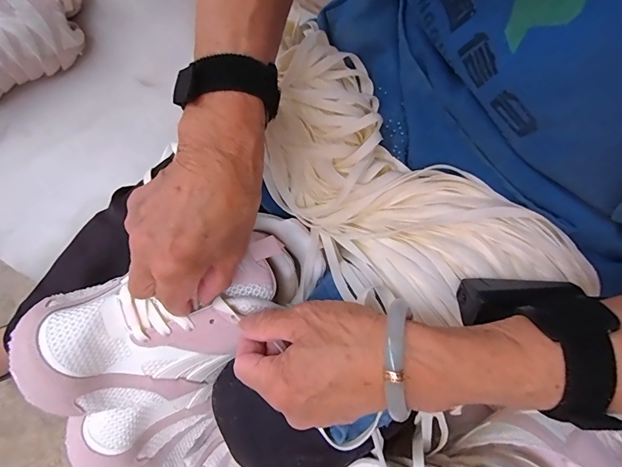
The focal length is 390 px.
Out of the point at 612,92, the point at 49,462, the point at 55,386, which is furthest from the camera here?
the point at 49,462

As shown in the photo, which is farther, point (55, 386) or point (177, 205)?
point (55, 386)

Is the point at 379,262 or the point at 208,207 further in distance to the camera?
the point at 379,262

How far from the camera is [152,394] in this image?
0.972ft

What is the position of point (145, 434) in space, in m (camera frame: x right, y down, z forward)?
(-0.144, 0.175, 0.324)

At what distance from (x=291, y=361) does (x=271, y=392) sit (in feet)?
0.070

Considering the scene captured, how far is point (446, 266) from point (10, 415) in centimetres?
71.4

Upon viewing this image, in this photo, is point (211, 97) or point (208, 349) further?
point (208, 349)

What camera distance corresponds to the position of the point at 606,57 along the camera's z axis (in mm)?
195

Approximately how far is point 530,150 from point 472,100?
0.051 meters

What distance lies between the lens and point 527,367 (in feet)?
0.631

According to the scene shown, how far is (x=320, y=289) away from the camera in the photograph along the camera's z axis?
1.023 feet

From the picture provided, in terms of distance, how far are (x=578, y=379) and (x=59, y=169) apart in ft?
2.833

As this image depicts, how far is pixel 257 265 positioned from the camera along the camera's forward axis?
0.977ft

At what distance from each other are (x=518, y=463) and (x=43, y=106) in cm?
95.4

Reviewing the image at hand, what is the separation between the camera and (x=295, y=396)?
21.3 cm

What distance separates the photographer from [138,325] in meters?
0.273

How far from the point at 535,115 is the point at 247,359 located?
0.226 m

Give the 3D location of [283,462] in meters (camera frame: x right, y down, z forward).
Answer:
(-0.020, 0.165, 0.272)

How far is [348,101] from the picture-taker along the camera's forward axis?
0.316 m

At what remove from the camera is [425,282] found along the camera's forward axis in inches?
11.27

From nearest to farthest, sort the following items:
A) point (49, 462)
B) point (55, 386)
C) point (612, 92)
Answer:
point (612, 92), point (55, 386), point (49, 462)

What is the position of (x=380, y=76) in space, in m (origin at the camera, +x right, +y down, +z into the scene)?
(0.059, -0.134, 0.338)
